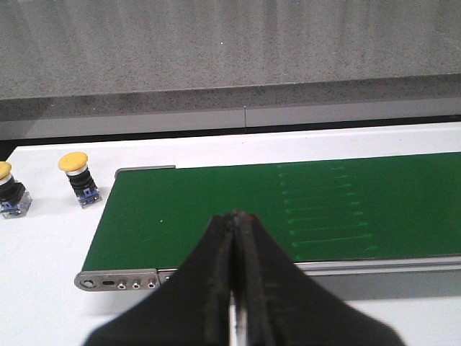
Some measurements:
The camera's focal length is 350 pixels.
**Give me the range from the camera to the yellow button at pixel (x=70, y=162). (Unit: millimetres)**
473 millimetres

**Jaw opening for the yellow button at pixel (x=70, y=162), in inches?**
1.4 inches

